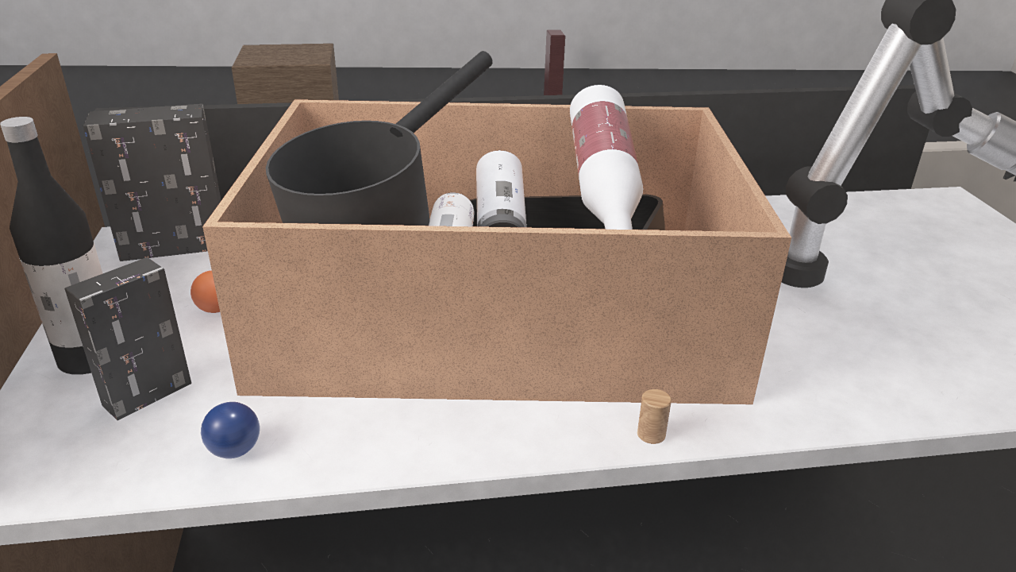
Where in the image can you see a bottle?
(49,243)

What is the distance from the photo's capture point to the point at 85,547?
1.133 m

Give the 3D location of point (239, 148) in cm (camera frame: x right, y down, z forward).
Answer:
(-46.8, -24.0, 138.3)

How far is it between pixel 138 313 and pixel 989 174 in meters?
1.898

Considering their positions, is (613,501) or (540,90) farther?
(540,90)

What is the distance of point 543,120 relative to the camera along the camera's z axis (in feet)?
3.778

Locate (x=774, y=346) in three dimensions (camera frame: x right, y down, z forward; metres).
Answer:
(0.344, 0.078, 1.026)

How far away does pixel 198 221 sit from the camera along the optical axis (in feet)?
3.877

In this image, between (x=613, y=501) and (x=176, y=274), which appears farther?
(x=613, y=501)

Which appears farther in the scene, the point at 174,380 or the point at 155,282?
the point at 174,380

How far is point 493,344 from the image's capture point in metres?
0.882

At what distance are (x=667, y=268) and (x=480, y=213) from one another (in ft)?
0.886

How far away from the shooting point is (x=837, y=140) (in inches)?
41.79

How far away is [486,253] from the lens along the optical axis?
82.2 centimetres

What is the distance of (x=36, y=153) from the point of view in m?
0.838

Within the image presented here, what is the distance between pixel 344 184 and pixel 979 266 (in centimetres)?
95.8

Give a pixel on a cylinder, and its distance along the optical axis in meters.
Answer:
(654, 416), 0.845 meters

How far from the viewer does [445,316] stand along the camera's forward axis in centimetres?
86.3

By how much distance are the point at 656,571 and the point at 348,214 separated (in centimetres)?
106.1
